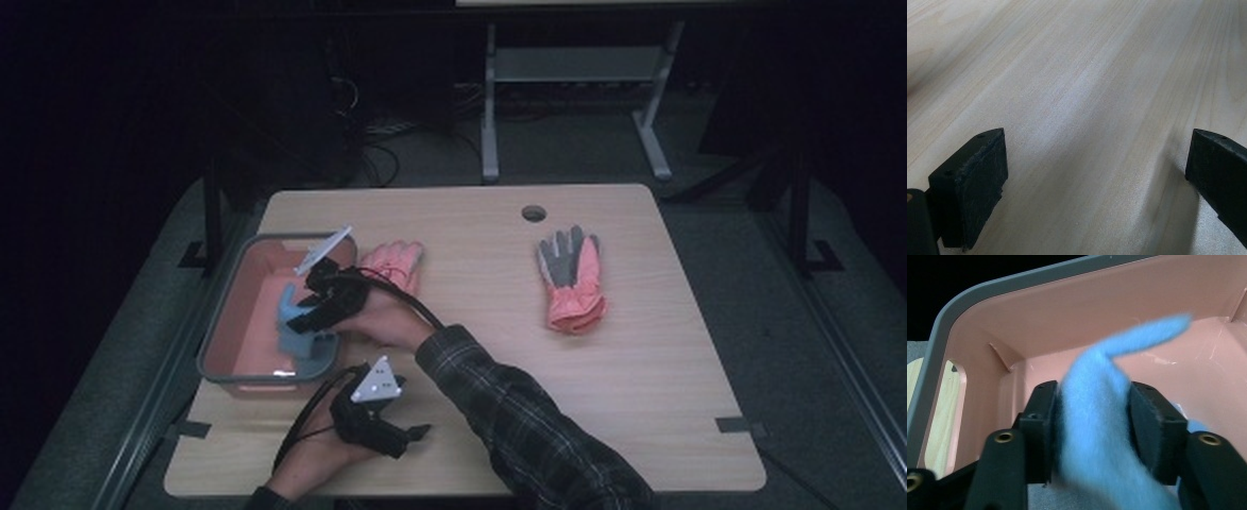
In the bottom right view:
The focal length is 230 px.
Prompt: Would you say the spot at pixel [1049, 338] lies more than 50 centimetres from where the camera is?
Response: Nope

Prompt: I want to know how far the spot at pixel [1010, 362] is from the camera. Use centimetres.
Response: About 23.8 centimetres

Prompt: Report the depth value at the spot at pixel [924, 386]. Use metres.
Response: About 0.131 metres

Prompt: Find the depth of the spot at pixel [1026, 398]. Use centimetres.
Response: About 22.2 centimetres

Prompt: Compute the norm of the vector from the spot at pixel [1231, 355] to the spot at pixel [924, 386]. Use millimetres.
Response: About 246 millimetres

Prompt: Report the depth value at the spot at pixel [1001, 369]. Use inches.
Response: About 9.1 inches

